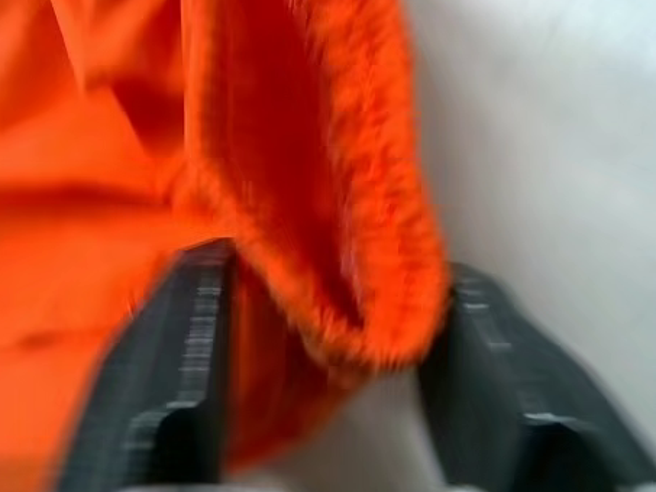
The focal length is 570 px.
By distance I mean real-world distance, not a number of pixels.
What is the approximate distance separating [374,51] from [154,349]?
0.048m

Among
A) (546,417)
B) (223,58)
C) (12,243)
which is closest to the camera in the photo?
(546,417)

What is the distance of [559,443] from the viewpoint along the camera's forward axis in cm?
6.5

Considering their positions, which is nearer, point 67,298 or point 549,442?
point 549,442

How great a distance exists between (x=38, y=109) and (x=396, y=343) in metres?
0.119

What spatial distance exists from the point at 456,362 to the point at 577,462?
0.016m

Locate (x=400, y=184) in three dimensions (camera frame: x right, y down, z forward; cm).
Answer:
(1.0, -0.8, 7.5)

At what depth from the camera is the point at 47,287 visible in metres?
0.119

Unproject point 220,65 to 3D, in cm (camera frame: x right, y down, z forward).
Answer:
(-1.7, -2.9, 8.9)

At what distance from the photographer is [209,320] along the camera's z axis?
6.9cm

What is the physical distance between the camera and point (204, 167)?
0.083m

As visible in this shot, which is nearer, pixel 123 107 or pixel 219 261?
pixel 219 261

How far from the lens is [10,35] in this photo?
0.486 ft

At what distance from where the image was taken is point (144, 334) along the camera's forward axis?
0.222 ft

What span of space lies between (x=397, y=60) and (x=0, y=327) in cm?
10.1

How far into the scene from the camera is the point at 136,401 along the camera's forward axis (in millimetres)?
60

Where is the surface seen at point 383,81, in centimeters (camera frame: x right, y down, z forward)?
(0.7, -2.2, 7.6)

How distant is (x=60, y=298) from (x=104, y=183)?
2.8cm

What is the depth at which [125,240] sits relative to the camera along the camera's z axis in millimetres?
119

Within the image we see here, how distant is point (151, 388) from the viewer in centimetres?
6.2

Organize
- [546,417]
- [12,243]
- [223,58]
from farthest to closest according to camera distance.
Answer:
[12,243] → [223,58] → [546,417]

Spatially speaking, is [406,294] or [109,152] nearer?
[406,294]
